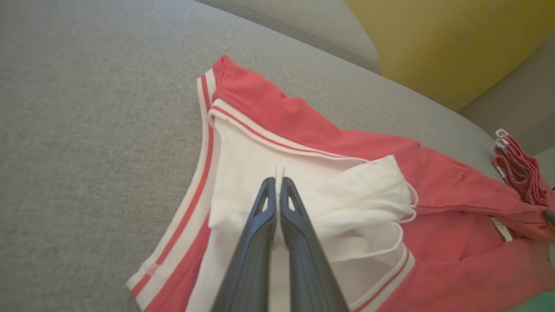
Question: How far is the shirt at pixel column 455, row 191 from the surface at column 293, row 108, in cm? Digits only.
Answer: 18.1

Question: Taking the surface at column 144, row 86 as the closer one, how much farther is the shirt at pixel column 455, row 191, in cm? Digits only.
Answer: 4.7

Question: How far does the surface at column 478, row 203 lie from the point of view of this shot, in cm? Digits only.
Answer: 20.1

